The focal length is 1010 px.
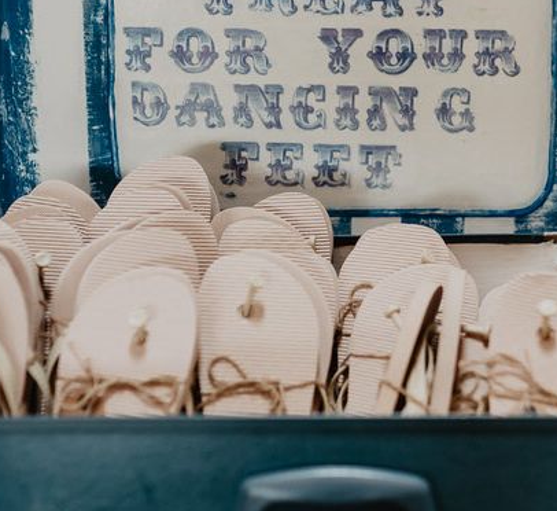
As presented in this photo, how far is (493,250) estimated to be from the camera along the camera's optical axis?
3.63 feet

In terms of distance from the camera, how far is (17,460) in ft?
2.20

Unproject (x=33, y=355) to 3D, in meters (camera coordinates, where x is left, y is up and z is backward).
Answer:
(0.20, -0.08, -0.82)

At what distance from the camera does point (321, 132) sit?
111cm

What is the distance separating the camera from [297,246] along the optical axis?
972mm

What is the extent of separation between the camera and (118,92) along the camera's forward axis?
43.7 inches

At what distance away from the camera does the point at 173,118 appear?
112cm

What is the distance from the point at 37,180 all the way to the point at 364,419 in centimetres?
61

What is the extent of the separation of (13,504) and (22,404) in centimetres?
13

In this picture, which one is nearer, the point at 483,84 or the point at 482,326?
the point at 482,326

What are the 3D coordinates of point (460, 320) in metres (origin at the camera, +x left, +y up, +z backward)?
(-0.14, -0.05, -0.80)

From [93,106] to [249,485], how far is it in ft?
1.91

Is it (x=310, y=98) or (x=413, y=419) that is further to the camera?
(x=310, y=98)

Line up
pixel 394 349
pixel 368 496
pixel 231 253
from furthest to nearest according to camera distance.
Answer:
1. pixel 231 253
2. pixel 394 349
3. pixel 368 496

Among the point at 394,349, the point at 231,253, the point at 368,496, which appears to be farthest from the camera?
the point at 231,253

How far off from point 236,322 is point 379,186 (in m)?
0.37

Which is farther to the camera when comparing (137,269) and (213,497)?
(137,269)

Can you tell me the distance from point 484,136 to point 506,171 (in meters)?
0.05

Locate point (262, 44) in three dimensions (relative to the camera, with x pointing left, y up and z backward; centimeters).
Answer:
(2, 23, -109)

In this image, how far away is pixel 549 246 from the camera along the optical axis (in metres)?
1.11

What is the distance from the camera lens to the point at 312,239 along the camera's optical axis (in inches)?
41.3

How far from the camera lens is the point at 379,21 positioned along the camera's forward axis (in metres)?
1.08

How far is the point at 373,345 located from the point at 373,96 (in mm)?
336
